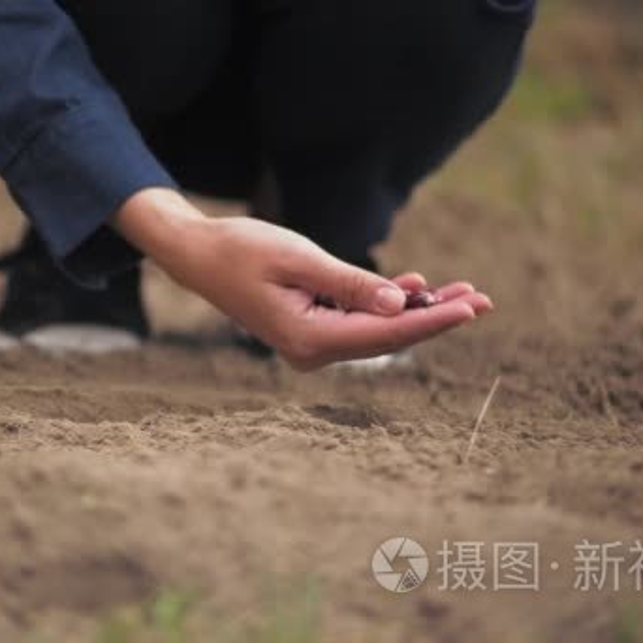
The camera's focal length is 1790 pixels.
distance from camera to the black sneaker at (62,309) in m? 1.58 m.
